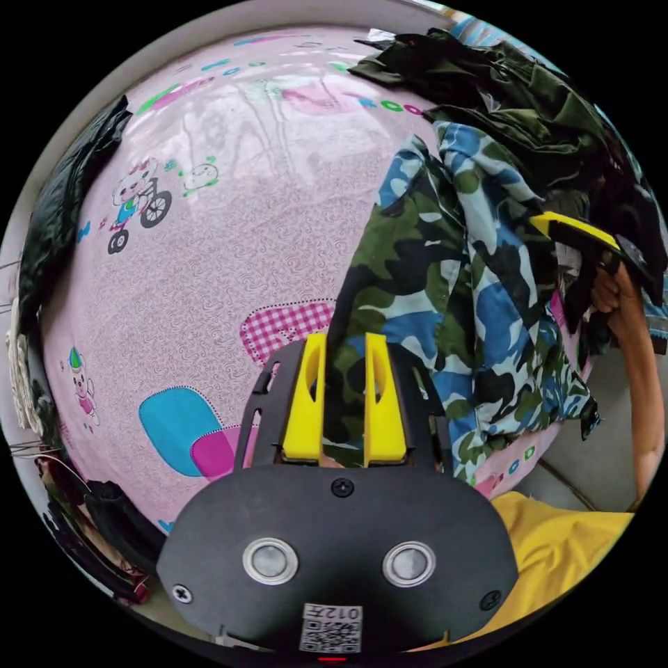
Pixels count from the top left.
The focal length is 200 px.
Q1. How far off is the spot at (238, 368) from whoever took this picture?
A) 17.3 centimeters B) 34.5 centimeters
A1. A)

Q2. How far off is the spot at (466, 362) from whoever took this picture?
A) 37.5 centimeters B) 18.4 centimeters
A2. B)

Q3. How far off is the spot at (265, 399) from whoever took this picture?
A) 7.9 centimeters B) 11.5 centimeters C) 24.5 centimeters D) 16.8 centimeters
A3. A)

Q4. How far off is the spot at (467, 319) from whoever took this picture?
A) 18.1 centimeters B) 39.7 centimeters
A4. A)

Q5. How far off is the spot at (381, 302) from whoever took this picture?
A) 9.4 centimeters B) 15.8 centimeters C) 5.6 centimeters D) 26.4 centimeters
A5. B)

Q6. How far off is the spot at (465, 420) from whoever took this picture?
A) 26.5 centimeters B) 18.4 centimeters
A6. B)

